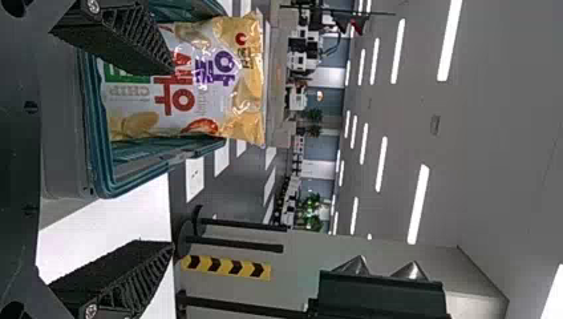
(1) Looking at this photo, would you say point (387, 101) is nearer to the camera than point (195, 172)?
Solution: No
(2) Which is nearer to the camera, would you say: point (454, 91) or point (251, 299)?
Solution: Point (251, 299)
(3) between point (513, 24) and point (237, 77) which is further from camera
Solution: Point (513, 24)
(4) Less than 5ft from the camera: is that where point (513, 197) is?
Solution: No
(5) Distance of point (237, 77) relative to point (513, 197)?
Solution: Approximately 9.0ft
(6) How far apart are point (387, 101) and point (251, 299) in real space, point to point?
Solution: Approximately 17.6ft
